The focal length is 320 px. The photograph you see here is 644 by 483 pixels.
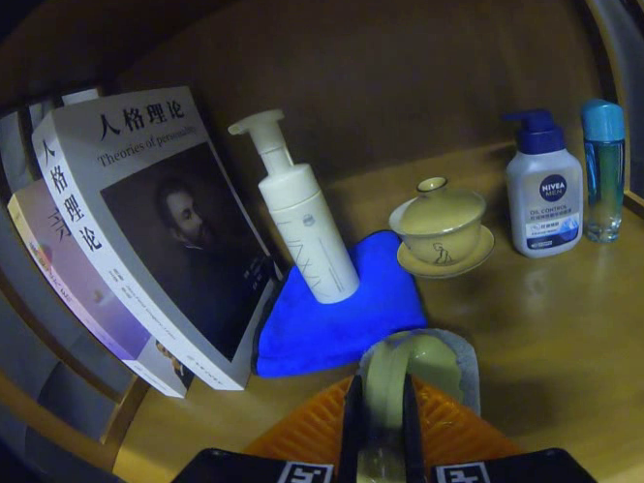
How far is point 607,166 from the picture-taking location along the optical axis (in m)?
0.161

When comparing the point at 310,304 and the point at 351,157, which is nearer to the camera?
the point at 310,304

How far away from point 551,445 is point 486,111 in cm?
30.2

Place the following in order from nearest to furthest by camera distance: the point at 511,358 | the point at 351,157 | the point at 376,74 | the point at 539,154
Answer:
the point at 511,358
the point at 539,154
the point at 376,74
the point at 351,157

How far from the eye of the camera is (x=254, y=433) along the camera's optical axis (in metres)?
0.179

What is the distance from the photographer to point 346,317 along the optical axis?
0.221 metres

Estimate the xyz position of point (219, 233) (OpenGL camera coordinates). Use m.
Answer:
(-0.090, 0.008, -0.267)

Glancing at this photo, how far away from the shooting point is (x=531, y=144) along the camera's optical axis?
177 millimetres

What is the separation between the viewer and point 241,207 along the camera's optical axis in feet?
1.023

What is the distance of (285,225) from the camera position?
23.2 centimetres

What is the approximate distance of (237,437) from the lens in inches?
7.08

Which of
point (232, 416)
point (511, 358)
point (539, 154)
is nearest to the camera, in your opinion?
point (511, 358)

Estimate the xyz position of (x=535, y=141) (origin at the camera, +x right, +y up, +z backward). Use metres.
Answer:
(0.143, 0.084, -0.174)

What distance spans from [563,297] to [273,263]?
0.274 meters

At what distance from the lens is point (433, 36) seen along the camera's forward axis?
215 millimetres

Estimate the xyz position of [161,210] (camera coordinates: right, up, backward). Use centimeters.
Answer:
(-11.8, 2.6, -20.8)

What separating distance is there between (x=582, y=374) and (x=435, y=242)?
0.149m

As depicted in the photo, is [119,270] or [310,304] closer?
[119,270]

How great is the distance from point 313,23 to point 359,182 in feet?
0.637

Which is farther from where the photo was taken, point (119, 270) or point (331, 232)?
point (331, 232)

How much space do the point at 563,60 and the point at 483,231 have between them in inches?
8.62

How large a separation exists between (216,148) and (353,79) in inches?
6.25

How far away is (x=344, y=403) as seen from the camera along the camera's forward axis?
0.352 feet
